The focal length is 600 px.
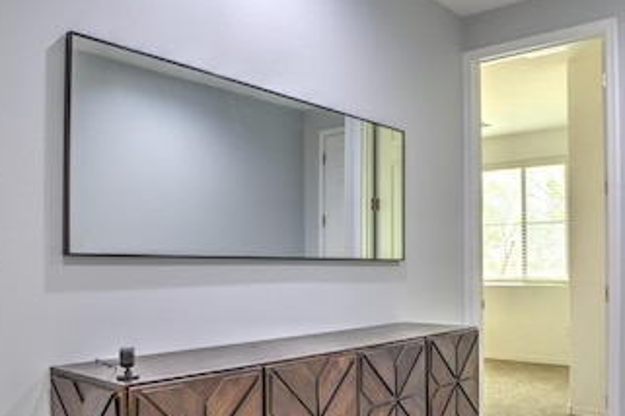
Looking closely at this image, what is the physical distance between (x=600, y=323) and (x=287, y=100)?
9.74ft

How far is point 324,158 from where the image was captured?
2630mm

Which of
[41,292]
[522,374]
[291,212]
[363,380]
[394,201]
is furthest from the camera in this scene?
[522,374]

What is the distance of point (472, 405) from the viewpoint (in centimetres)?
271

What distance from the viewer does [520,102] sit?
554cm

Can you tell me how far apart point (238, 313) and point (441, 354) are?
0.89 m

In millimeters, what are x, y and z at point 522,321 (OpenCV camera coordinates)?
(2384, 1290, 6511)

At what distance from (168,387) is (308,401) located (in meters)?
0.52

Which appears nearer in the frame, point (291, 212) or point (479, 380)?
point (291, 212)

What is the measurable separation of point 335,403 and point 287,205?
84 centimetres

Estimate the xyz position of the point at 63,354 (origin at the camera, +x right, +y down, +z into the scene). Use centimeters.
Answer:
(-71, 43, 178)

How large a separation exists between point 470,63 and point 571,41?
592mm

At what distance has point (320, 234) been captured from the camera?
102 inches

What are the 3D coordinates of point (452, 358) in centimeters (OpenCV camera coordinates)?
(62, 67, 256)

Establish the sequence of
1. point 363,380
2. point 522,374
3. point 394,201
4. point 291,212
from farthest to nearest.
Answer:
point 522,374 > point 394,201 > point 291,212 > point 363,380

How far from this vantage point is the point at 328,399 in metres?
1.96

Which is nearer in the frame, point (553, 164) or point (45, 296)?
point (45, 296)

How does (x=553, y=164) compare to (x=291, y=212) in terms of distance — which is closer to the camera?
(x=291, y=212)

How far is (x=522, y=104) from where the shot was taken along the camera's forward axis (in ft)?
18.4

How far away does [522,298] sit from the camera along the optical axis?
6.57 metres

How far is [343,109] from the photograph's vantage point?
2.78 m

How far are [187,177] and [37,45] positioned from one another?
57 centimetres

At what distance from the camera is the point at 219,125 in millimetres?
2254
